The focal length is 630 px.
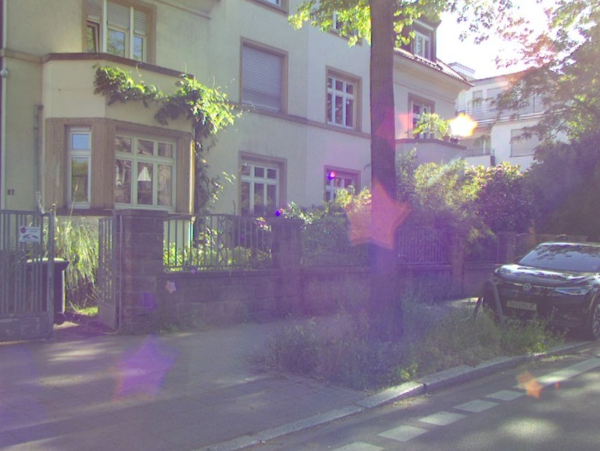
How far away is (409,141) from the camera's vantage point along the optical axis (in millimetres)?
23925

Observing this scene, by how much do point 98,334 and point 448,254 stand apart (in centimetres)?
1044

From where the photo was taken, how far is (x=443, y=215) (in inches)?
702

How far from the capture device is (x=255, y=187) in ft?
69.6

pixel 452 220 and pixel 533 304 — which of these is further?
pixel 452 220

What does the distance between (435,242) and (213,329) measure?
9.25 m

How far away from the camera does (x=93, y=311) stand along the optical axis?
10.3 meters

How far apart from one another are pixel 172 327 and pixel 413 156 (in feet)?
52.8

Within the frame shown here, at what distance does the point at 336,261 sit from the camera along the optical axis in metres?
13.2

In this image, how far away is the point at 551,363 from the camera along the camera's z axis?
8.82 metres

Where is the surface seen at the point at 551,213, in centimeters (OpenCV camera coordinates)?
(1076, -46, 2909)

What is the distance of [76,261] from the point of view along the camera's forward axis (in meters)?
11.5

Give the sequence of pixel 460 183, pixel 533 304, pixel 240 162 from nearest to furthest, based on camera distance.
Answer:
pixel 533 304, pixel 240 162, pixel 460 183

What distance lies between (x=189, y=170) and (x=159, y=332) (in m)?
6.42

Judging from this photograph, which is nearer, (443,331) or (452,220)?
(443,331)

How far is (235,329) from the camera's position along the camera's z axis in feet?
31.5

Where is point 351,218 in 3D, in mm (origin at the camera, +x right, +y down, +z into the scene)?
(1035, -126, 13271)

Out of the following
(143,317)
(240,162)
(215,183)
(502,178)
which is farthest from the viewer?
(502,178)

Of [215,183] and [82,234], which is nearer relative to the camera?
[82,234]

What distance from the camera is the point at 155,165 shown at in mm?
14237

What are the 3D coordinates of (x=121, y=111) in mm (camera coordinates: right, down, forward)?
(-3872, -2370, 13234)

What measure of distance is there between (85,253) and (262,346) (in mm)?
4945

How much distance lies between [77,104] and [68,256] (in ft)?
12.8
